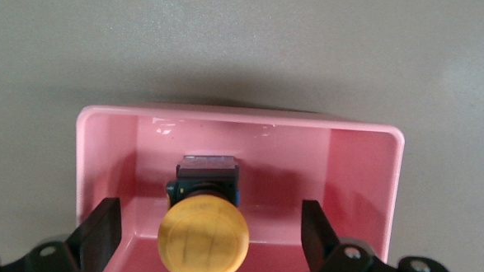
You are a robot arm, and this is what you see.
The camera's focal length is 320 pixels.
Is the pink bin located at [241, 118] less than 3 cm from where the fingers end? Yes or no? no
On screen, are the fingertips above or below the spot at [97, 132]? In the image, the fingertips are below the spot at [97, 132].
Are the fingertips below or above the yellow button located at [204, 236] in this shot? In the shot, the fingertips are above the yellow button located at [204, 236].
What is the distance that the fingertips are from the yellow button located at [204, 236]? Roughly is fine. It measures 3 cm.
